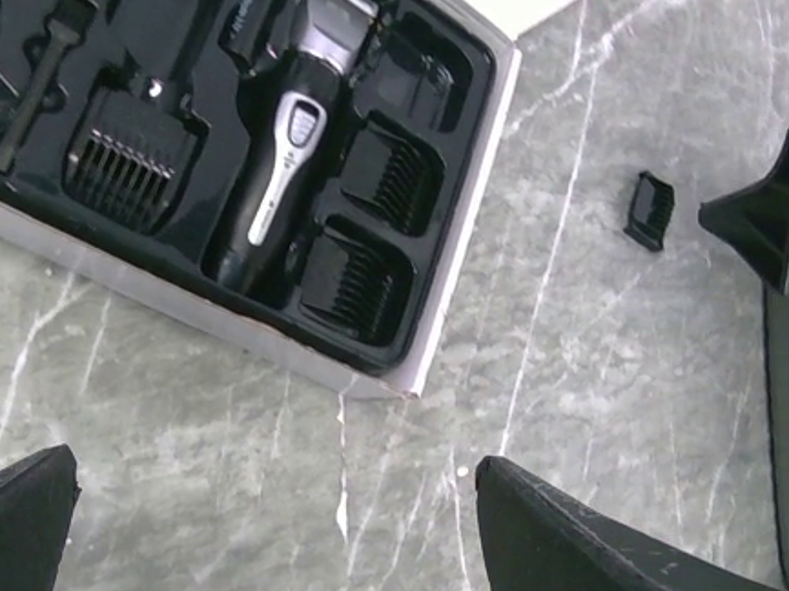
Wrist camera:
Since the clipper @ (277, 177) won't move, the thin brush @ (40, 77) must go to the right in the image to meet it.
The clipper @ (277, 177) is the target; the vertical direction the thin brush @ (40, 77) needs to travel in the image is down.
